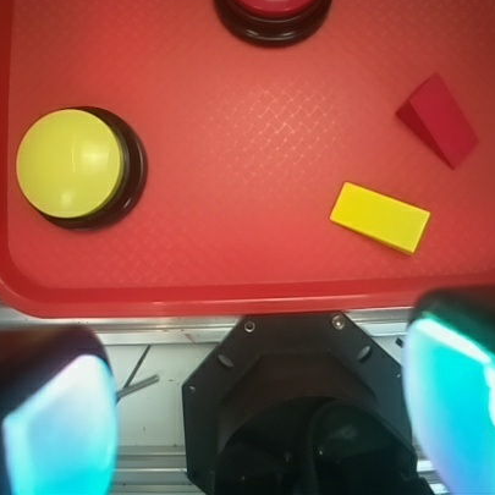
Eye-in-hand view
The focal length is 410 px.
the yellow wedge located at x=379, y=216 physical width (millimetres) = 29
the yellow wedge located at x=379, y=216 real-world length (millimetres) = 61
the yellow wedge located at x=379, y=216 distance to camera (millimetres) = 276
